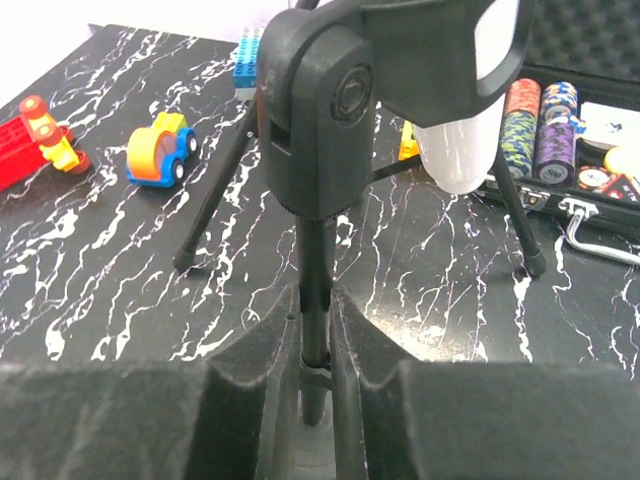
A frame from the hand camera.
the depth at the tripod legs @ <517, 224>? A rough figure will do.
0.36 metres.

For this image, determine the depth of point <223, 42>. A rough figure will do.
0.67 metres.

How far from the camera would you say point <406, 55> is? A rough figure will do.
0.08 metres.

How much distance lies between the tripod legs @ <517, 224> and the toy car @ <160, 150>, point to point? A rough figure will do.
0.38 metres.

How far would I have to move to get from point <406, 55> to point <176, 207> in a straight line? A rough figure will do.
0.41 metres.

what is distance of the toy car @ <160, 150> to the camera
A rough figure will do.
0.44 metres.

